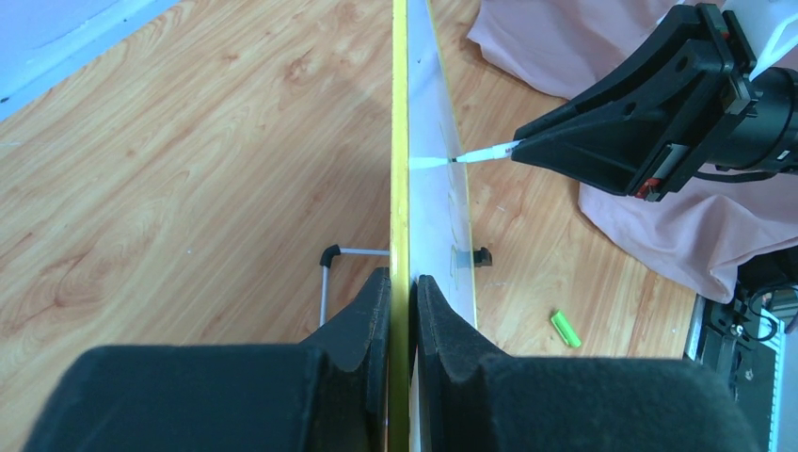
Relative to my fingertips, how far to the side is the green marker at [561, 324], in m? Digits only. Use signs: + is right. 0.162
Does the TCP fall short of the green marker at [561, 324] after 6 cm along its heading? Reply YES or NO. YES
